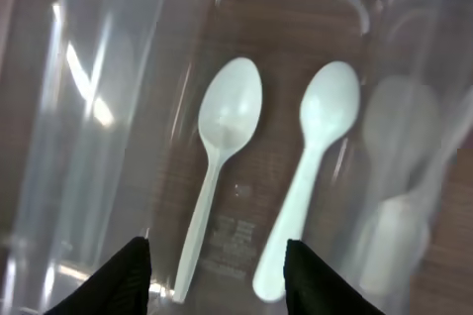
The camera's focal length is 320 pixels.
**Sideways and up-down adjustment to point the claw at the white spoon seen at [331, 103]?**
Adjust 6.8 cm to the right and 0.8 cm up.

**Which way, and how far, should the hand shift sideways to be centered on the container seen at [156, 18]?**
Roughly 4.3 cm to the left.

**How far does the hand need to go straight ahead to be even with the white spoon seen at [331, 103]?**
About 11.3 cm, forward only.

**Is the container seen at [156, 18] beyond where the jaws end up after a 9 cm advance along their pointing direction? (Y/N)**
Y

